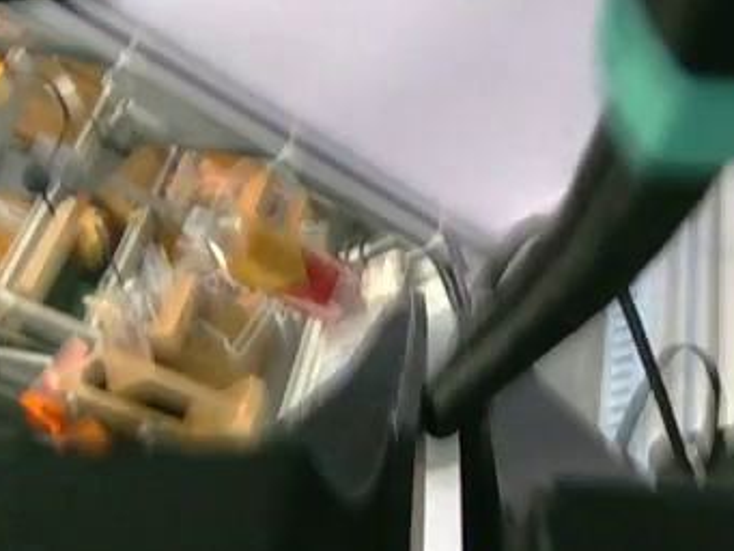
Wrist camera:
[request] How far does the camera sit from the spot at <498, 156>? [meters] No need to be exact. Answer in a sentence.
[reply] In this image, the depth of the spot at <498, 156> is roughly 0.63 m.
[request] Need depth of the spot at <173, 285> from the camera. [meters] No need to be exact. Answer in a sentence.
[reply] From the viewpoint of this photo, the spot at <173, 285> is 3.06 m away.
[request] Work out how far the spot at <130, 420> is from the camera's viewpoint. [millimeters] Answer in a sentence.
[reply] The spot at <130, 420> lies at roughly 3180 mm from the camera.
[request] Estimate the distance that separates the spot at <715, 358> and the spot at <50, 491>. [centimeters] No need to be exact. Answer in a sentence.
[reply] Measured in 3D, the distance from the spot at <715, 358> to the spot at <50, 491> is 48 cm.
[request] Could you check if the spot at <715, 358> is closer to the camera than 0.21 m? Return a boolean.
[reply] False
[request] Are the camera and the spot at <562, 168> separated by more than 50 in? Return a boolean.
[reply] False
